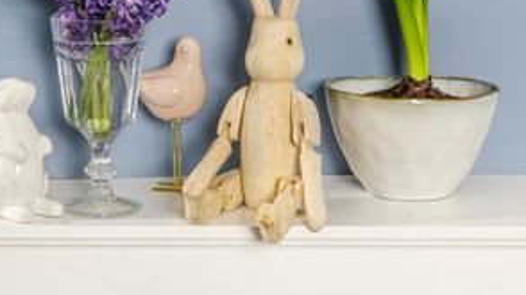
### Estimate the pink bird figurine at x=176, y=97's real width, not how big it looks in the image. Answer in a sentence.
A gripper closing on the pink bird figurine at x=176, y=97 needs an opening of about 0.05 m.

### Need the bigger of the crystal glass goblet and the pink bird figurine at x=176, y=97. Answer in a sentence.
Of the crystal glass goblet and the pink bird figurine at x=176, y=97, the bigger one in real life is the crystal glass goblet.

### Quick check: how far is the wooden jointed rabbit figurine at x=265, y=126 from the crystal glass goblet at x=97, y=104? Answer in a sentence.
A string stretched from the wooden jointed rabbit figurine at x=265, y=126 to the crystal glass goblet at x=97, y=104 would measure 0.14 m.

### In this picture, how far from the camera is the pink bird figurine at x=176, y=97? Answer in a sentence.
Seen from the camera, the pink bird figurine at x=176, y=97 lies at a depth of 1.49 m.

